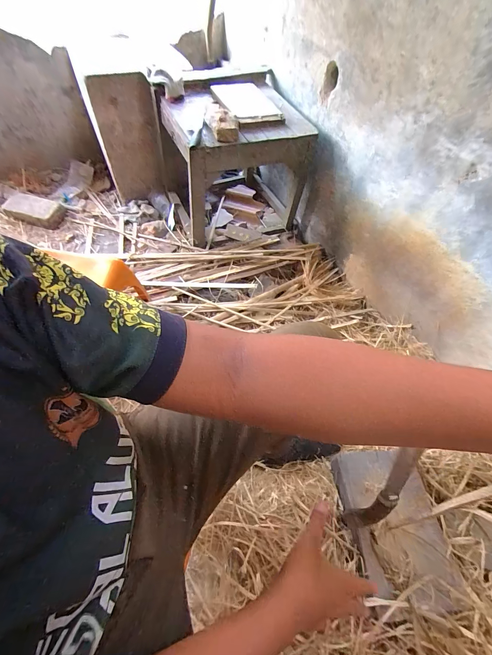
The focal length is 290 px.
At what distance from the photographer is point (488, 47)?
1.698 feet

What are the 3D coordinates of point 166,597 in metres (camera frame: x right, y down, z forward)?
(-0.099, 0.333, 0.353)

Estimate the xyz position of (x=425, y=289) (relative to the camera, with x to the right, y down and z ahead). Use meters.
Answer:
(0.500, -0.106, 0.799)

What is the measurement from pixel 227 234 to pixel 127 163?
46.4 cm

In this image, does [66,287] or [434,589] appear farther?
[434,589]

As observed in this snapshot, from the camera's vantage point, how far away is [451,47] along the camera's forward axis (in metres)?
0.558

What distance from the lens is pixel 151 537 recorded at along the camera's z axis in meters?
0.318

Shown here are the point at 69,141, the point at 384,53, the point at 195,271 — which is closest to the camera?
the point at 384,53

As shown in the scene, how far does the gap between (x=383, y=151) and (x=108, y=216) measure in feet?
3.341

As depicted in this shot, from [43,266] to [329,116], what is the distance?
0.993 metres

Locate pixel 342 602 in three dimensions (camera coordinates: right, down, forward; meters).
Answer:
(0.126, 0.359, 0.373)

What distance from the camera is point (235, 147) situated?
809mm

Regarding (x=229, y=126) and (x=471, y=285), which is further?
(x=229, y=126)

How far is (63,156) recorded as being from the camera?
1.211 metres

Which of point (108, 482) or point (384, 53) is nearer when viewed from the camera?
point (108, 482)

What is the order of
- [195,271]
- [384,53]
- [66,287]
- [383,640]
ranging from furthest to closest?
[195,271] → [384,53] → [383,640] → [66,287]

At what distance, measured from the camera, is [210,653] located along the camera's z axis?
0.274 meters

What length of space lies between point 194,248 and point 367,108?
2.212ft

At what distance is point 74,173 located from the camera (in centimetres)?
123.0

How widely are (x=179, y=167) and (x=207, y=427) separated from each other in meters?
1.033

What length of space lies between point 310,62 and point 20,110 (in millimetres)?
1017

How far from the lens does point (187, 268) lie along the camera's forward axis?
105.2cm

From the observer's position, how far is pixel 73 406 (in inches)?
8.88
